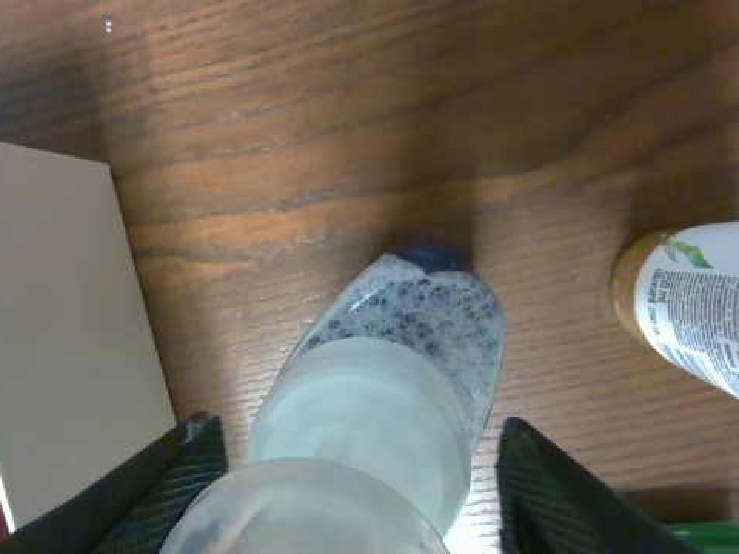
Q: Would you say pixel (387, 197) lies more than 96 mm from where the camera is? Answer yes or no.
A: yes
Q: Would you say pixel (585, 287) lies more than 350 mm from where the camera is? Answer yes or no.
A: no
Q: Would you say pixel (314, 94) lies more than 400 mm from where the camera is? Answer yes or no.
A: no
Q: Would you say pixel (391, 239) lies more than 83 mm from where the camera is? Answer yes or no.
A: yes
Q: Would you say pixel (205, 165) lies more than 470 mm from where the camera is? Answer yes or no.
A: no
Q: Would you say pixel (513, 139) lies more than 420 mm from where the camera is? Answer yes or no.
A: no
